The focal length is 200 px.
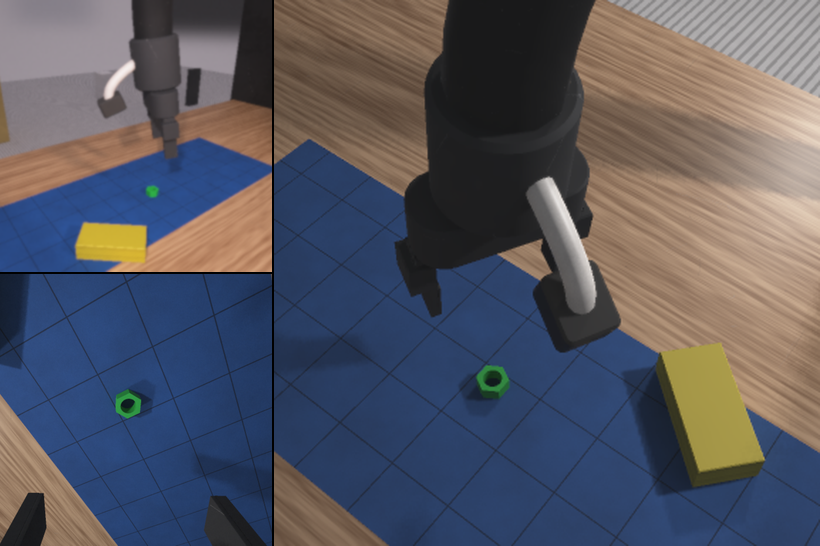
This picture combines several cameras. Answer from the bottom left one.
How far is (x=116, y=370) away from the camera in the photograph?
0.160 m

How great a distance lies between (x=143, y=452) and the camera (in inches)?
7.73

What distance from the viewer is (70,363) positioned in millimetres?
152

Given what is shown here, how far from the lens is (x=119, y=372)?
0.528 feet

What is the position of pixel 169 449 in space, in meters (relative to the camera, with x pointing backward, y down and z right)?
(-0.199, 0.037, 0.030)

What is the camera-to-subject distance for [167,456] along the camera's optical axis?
0.662 ft

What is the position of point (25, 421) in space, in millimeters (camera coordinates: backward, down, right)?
(-166, 10, -97)

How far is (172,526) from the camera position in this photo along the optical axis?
24.6cm

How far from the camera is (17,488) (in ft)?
0.642

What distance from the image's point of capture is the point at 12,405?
0.159 meters

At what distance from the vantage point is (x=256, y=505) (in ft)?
0.804
